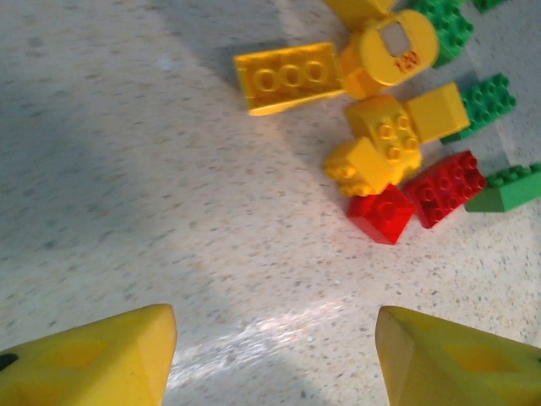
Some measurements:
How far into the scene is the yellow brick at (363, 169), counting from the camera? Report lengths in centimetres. It's about 19.6 centimetres away.
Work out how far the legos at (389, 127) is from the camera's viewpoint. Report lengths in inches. Around 8.4 inches.
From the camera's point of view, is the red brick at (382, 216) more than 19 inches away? No.
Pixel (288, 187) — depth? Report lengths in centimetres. Somewhere near 21.3 centimetres.
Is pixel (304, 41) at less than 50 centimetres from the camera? Yes.
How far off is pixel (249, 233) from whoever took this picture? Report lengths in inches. Close to 8.0 inches.
